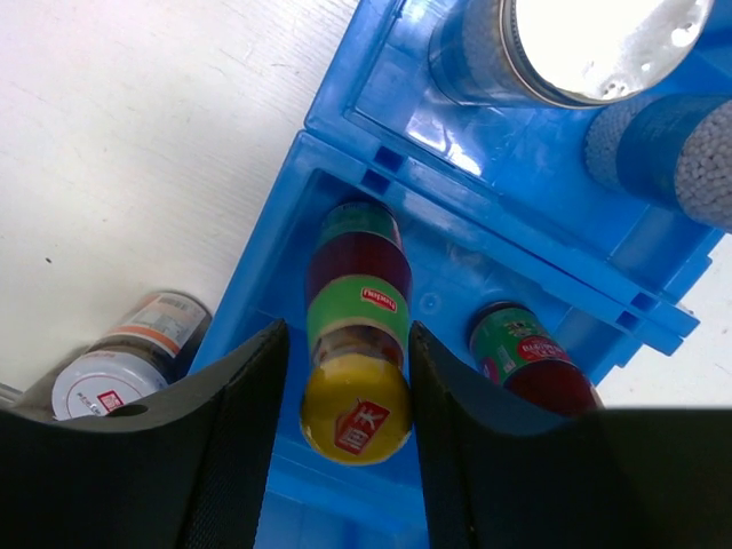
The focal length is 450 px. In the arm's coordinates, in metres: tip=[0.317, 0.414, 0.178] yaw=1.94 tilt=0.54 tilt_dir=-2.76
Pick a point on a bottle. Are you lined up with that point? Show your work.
Bottle: pixel (517, 355)
Where the gripper would land: (347, 331)
Offset right in the image ≈ 0.094 m
Offset up in the image ≈ -0.060 m
Image right, in the arm's axes = (cos(yaw), sin(yaw)) = (cos(1.94), sin(1.94)) = (-0.361, 0.933)
Image up, in the arm's axes = (-sin(yaw), cos(yaw)) = (-0.933, -0.361)
Move = offset right * image right + offset up * image up = 0.094 * (-0.361, 0.933) + (-0.060) * (-0.933, -0.361) = (0.022, 0.109) m
Goal = tip + move = (0.317, 0.414) + (0.022, 0.109) = (0.339, 0.523) m
Length of the move = sqrt(0.022^2 + 0.109^2) = 0.111 m
Lined up (within 0.02 m)? 0.111 >= 0.02, so no
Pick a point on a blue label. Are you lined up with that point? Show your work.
Blue label: pixel (654, 140)
Where the gripper would land: (347, 331)
Offset right in the image ≈ 0.147 m
Offset up in the image ≈ 0.060 m
Image right, in the arm's axes = (cos(yaw), sin(yaw)) = (cos(1.94), sin(1.94)) = (-0.361, 0.933)
Image up, in the arm's axes = (-sin(yaw), cos(yaw)) = (-0.933, -0.361)
Move = offset right * image right + offset up * image up = 0.147 * (-0.361, 0.933) + 0.060 * (-0.933, -0.361) = (-0.109, 0.115) m
Goal = tip + move = (0.317, 0.414) + (-0.109, 0.115) = (0.208, 0.529) m
Length of the move = sqrt((-0.109)^2 + 0.115^2) = 0.158 m
Lined up (within 0.02 m)? 0.158 >= 0.02, so no
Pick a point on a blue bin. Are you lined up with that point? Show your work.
Blue bin: pixel (509, 162)
Where the gripper would land: (347, 331)
Offset right in the image ≈ 0.098 m
Offset up in the image ≈ 0.043 m
Image right, in the arm's axes = (cos(yaw), sin(yaw)) = (cos(1.94), sin(1.94)) = (-0.361, 0.933)
Image up, in the arm's axes = (-sin(yaw), cos(yaw)) = (-0.933, -0.361)
Move = offset right * image right + offset up * image up = 0.098 * (-0.361, 0.933) + 0.043 * (-0.933, -0.361) = (-0.075, 0.076) m
Goal = tip + move = (0.317, 0.414) + (-0.075, 0.076) = (0.242, 0.490) m
Length of the move = sqrt((-0.075)^2 + 0.076^2) = 0.107 m
Lined up (within 0.02 m)? 0.107 >= 0.02, so no
